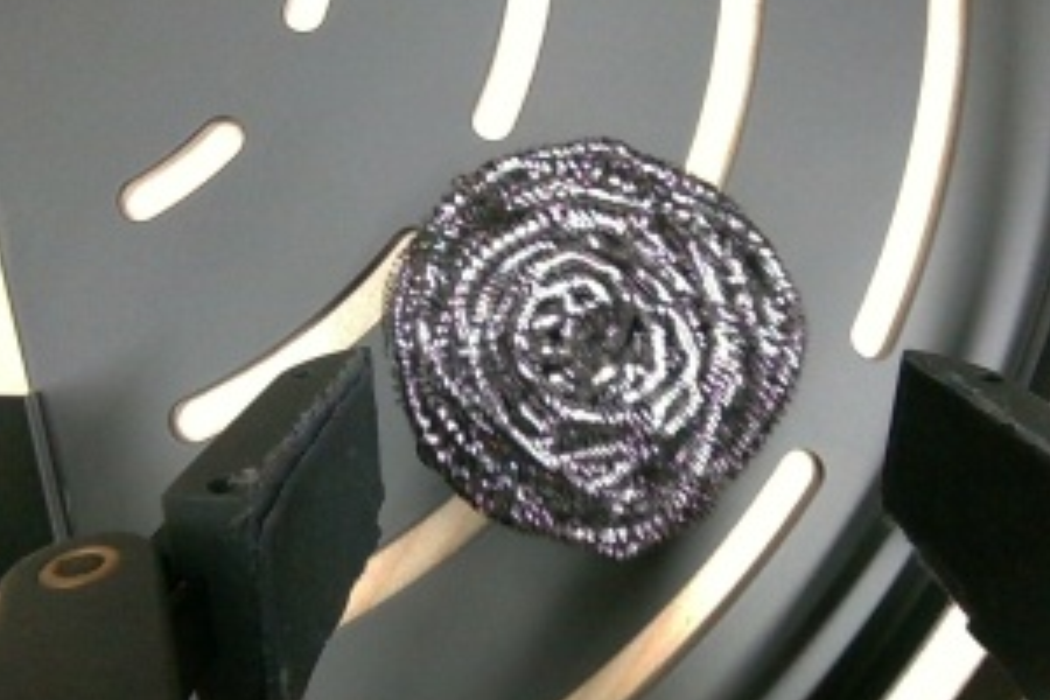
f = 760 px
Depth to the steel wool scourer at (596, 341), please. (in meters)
0.099 meters
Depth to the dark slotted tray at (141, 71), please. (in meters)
0.141 meters
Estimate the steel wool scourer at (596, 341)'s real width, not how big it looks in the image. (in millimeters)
56 millimeters
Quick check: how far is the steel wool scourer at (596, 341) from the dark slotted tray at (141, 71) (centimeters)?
10.6 centimeters
